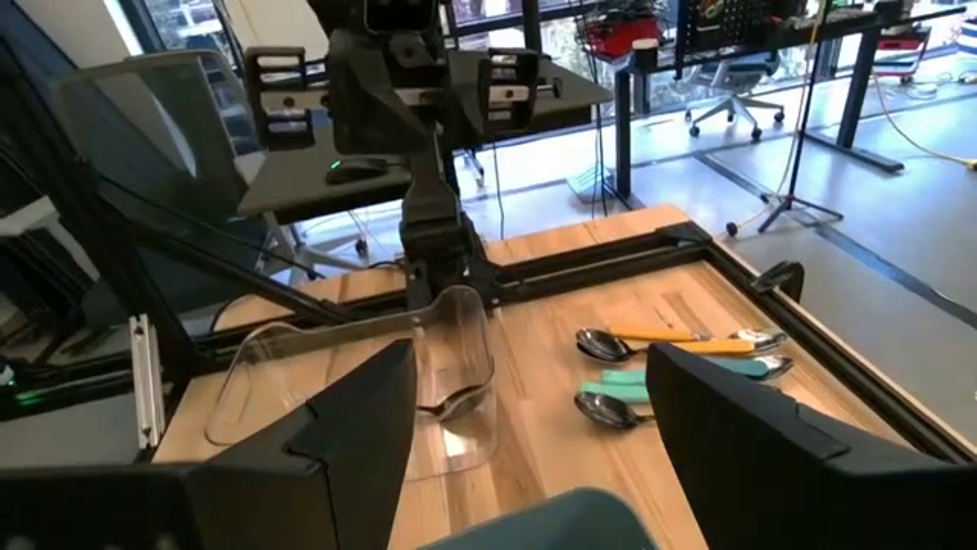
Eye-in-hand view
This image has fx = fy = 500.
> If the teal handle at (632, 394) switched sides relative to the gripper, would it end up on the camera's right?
no
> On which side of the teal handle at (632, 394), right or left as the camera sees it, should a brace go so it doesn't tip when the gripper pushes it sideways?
right
